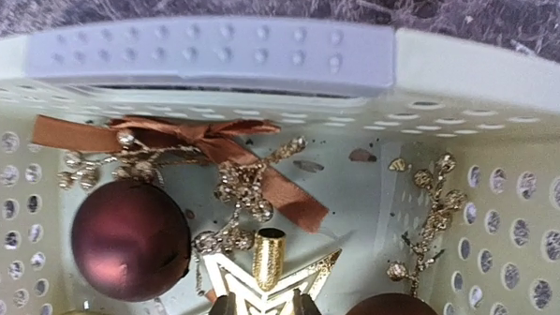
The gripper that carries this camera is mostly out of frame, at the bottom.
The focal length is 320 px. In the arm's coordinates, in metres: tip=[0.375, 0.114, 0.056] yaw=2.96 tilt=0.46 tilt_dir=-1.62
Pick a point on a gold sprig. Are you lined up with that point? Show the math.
Gold sprig: pixel (451, 202)
Spot straight below the gripper: (270, 269)
Offset right in the image ≈ 0.077 m
Offset up in the image ≈ 0.027 m
Image right, in the arm's axes = (cos(yaw), sin(yaw)) = (cos(2.96), sin(2.96)) = (-0.984, 0.181)
Image up, in the arm's axes = (-sin(yaw), cos(yaw)) = (-0.181, -0.984)
Move = offset right * image right + offset up * image up = 0.077 * (-0.984, 0.181) + 0.027 * (-0.181, -0.984) = (-0.081, -0.013) m
Goal = tip + move = (0.375, 0.114) + (-0.081, -0.013) = (0.294, 0.101) m
Length of the move = sqrt((-0.081)^2 + (-0.013)^2) = 0.082 m
Lined up (within 0.02 m)? 0.082 >= 0.02, so no
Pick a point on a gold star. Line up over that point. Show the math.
Gold star: pixel (264, 312)
Spot straight below the gripper: (270, 269)
Offset right in the image ≈ -0.003 m
Offset up in the image ≈ -0.024 m
Image right, in the arm's axes = (cos(yaw), sin(yaw)) = (cos(2.96), sin(2.96)) = (-0.984, 0.181)
Image up, in the arm's axes = (-sin(yaw), cos(yaw)) = (-0.181, -0.984)
Move = offset right * image right + offset up * image up = -0.003 * (-0.984, 0.181) + (-0.024) * (-0.181, -0.984) = (0.007, 0.023) m
Goal = tip + move = (0.375, 0.114) + (0.007, 0.023) = (0.382, 0.137) m
Length of the move = sqrt(0.007^2 + 0.023^2) = 0.024 m
Lined up before the move (within 0.02 m)? 0.024 >= 0.02, so no
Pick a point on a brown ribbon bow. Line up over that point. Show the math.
Brown ribbon bow: pixel (213, 139)
Spot straight below the gripper: (270, 269)
Offset right in the image ≈ -0.023 m
Offset up in the image ≈ 0.055 m
Image right, in the arm's axes = (cos(yaw), sin(yaw)) = (cos(2.96), sin(2.96)) = (-0.984, 0.181)
Image up, in the arm's axes = (-sin(yaw), cos(yaw)) = (-0.181, -0.984)
Move = offset right * image right + offset up * image up = -0.023 * (-0.984, 0.181) + 0.055 * (-0.181, -0.984) = (0.013, -0.058) m
Goal = tip + move = (0.375, 0.114) + (0.013, -0.058) = (0.388, 0.056) m
Length of the move = sqrt(0.013^2 + (-0.058)^2) = 0.059 m
Lined up before the move (within 0.02 m)? 0.059 >= 0.02, so no
